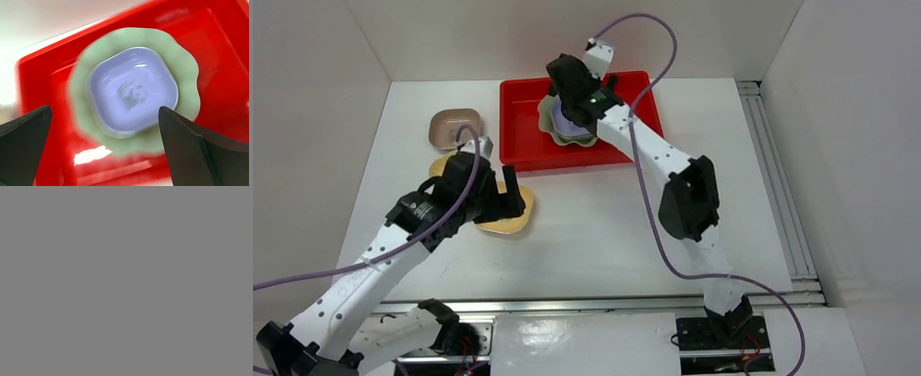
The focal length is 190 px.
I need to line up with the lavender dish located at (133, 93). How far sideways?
4.6 cm to the right
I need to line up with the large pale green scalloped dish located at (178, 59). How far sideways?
11.7 cm to the right
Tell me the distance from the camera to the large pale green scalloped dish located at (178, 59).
30.9 cm
